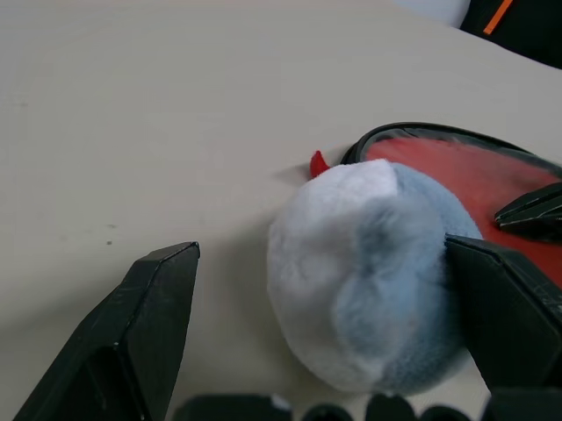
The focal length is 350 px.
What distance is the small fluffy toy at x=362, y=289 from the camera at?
Roughly 0.074 m.
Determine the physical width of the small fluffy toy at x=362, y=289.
Roughly 0.048 m.
